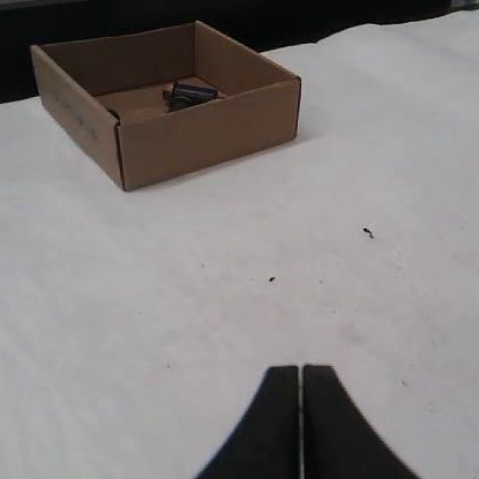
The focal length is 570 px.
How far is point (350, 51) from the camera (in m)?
0.620
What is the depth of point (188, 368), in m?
0.270
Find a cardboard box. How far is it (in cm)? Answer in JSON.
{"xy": [121, 74], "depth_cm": 48.9}
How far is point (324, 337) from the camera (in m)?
0.291
